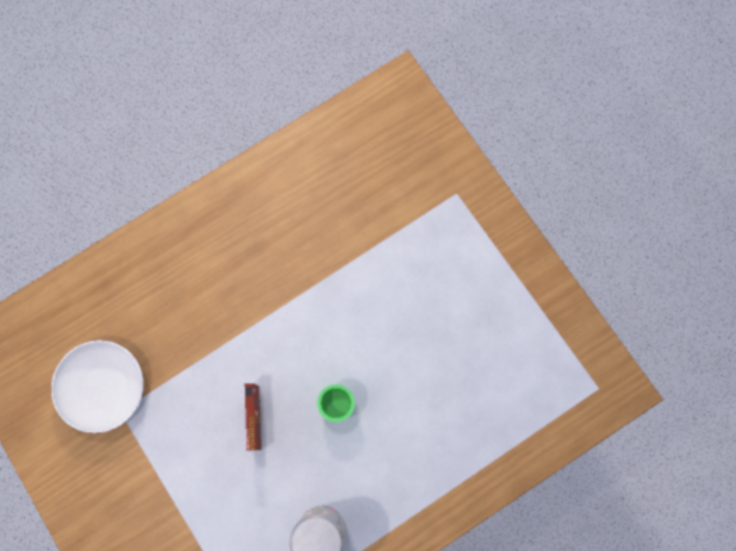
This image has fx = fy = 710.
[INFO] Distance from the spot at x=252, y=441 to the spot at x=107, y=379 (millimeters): 240
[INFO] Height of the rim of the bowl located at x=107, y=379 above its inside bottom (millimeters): 30
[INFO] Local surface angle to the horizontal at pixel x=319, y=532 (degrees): 0
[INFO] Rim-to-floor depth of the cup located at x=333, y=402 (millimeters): 34
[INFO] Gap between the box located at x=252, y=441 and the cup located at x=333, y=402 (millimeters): 83
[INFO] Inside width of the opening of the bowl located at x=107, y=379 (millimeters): 123
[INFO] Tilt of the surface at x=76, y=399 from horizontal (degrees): 26
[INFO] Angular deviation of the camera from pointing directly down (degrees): 13
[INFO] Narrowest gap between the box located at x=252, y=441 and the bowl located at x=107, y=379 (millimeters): 144
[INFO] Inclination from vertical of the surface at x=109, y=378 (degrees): 90
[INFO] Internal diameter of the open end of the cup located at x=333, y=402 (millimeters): 41
